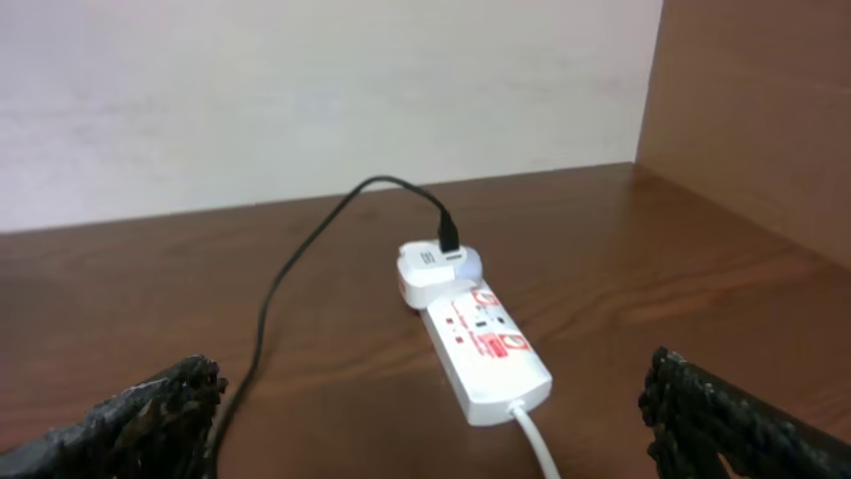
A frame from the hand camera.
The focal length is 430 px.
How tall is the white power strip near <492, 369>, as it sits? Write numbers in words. three centimetres
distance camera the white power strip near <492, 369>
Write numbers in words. twenty-nine centimetres
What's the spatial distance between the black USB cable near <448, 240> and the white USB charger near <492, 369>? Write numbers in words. eleven centimetres
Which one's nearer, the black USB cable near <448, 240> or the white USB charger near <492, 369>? the white USB charger
